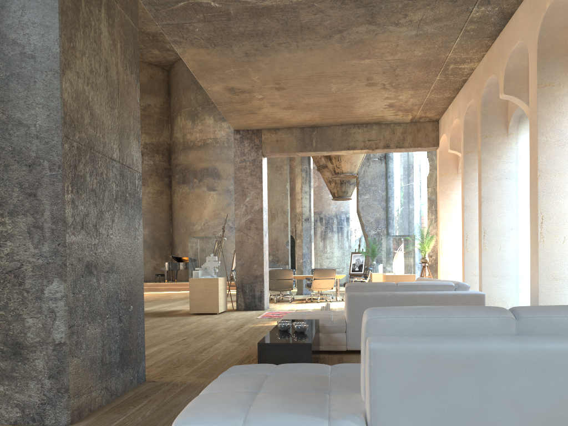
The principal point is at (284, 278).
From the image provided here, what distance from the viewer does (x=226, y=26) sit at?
597 cm

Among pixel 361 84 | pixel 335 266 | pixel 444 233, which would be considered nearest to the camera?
pixel 361 84

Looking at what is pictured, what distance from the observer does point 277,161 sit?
17.3 meters

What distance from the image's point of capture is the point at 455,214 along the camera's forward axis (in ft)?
32.8

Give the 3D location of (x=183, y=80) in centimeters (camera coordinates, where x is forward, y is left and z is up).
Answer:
(2449, 503, 999)

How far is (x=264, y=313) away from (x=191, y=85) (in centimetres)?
1845

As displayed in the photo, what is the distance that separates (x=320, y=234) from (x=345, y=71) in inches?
640

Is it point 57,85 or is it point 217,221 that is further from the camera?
point 217,221

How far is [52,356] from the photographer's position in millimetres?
2755

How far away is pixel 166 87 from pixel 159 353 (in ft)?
78.6

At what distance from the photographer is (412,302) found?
15.8 ft

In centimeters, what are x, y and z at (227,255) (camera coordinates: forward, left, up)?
(2425, 283, 114)

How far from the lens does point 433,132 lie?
32.7 ft

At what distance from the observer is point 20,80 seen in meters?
2.74

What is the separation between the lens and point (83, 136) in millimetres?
2948

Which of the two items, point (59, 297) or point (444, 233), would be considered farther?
point (444, 233)

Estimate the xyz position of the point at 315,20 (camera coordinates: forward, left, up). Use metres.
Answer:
(5.85, -0.38, 3.10)

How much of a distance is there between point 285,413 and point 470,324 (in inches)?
28.1

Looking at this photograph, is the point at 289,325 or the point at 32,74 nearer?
the point at 32,74

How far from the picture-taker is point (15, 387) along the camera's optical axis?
2783mm

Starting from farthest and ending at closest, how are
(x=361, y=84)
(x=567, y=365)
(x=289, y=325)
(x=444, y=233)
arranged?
1. (x=444, y=233)
2. (x=361, y=84)
3. (x=289, y=325)
4. (x=567, y=365)

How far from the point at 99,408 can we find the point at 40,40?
2.20m

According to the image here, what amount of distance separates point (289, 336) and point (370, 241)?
41.6ft
